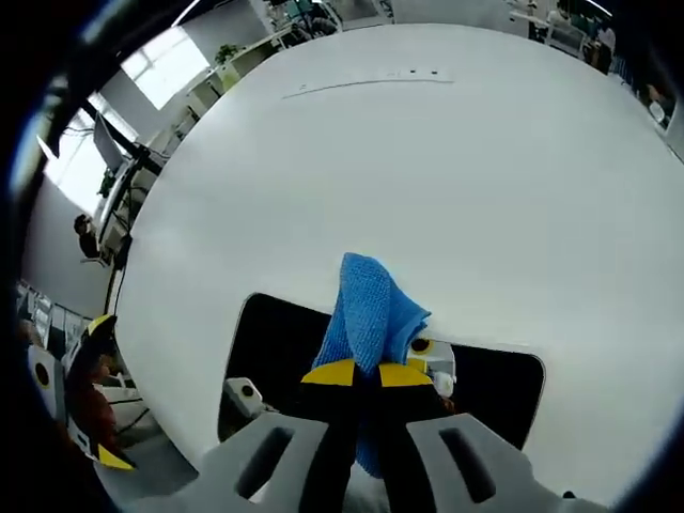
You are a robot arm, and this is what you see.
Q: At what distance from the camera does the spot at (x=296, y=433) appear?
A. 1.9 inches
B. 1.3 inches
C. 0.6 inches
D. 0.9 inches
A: A
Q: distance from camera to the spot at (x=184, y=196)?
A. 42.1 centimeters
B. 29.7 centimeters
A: B
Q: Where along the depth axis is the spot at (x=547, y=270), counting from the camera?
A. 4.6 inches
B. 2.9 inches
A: A
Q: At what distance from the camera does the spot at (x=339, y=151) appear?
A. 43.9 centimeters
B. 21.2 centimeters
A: B
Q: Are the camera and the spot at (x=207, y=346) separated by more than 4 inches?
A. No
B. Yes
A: B
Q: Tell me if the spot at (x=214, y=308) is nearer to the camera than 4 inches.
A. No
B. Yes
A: A
